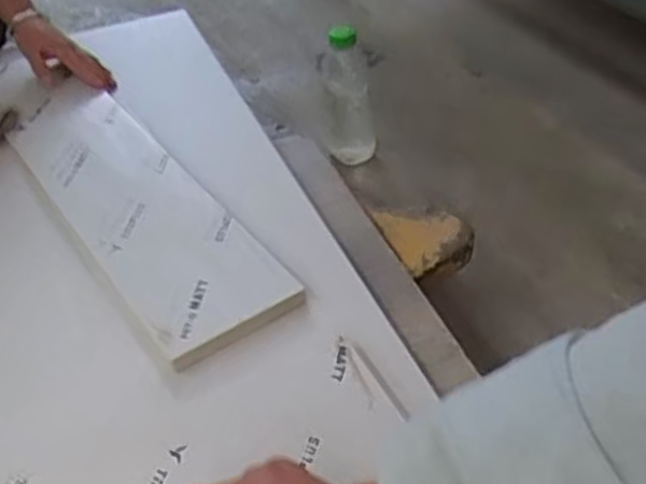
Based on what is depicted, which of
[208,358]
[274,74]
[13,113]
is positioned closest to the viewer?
[208,358]

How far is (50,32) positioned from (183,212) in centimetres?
38.5

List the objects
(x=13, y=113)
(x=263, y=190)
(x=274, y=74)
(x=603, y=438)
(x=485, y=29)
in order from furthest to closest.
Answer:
(x=485, y=29), (x=274, y=74), (x=13, y=113), (x=263, y=190), (x=603, y=438)

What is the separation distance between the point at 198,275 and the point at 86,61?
449 mm

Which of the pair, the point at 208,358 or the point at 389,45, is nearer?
the point at 208,358

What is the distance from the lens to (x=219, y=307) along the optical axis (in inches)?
28.27

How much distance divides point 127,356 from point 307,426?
0.616 ft

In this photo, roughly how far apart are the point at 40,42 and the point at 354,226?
0.512 metres

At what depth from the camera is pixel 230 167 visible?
2.852 feet

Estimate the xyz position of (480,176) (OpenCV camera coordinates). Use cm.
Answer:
(23.3, -9.6, 109.0)

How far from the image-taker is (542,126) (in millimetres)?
1213

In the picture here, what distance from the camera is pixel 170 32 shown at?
1.176 m

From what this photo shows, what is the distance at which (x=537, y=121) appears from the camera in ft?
3.999

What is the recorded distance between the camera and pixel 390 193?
1131 millimetres

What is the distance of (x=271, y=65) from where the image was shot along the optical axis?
139.5 centimetres

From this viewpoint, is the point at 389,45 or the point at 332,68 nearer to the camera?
the point at 332,68

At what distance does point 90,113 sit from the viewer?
0.970 meters

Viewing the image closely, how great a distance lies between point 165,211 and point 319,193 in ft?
0.584

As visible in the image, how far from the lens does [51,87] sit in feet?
3.339

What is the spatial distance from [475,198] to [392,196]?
0.125 metres

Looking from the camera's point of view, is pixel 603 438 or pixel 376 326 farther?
pixel 376 326

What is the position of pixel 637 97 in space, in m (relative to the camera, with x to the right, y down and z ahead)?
(0.511, -0.235, 1.204)

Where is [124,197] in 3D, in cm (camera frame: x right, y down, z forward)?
(-22.3, -5.0, 82.5)
